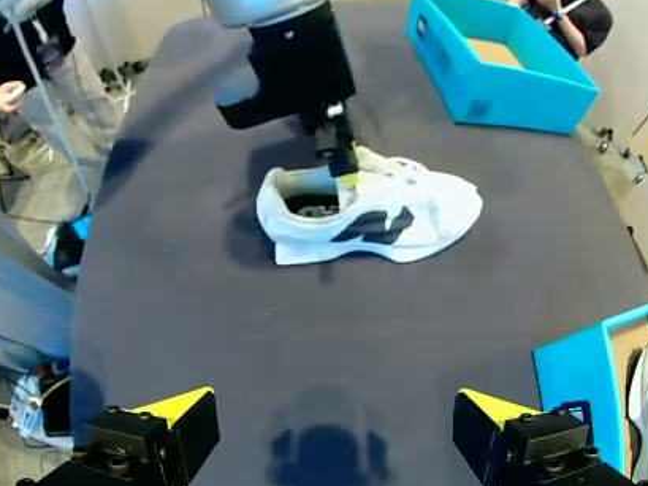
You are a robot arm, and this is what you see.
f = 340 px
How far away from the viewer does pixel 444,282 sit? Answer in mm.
roughly 411 mm

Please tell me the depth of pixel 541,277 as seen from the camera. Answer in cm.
roughly 41 cm

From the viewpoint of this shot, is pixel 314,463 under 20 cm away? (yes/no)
no

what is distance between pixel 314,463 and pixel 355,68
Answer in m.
roughly 0.68 m

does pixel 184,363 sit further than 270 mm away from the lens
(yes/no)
yes

